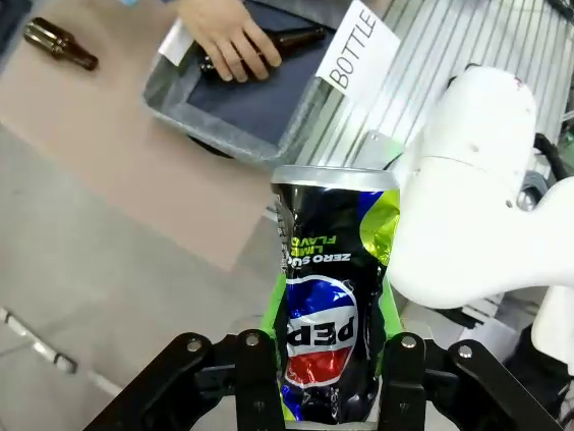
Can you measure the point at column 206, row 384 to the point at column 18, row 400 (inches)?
80.7 in
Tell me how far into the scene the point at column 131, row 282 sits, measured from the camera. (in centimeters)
137.7 cm
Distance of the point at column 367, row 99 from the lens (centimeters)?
61.4 cm
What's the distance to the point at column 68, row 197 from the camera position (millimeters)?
1387 mm
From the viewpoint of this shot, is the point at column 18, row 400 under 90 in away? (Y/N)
Y
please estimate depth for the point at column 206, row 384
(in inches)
4.2 in
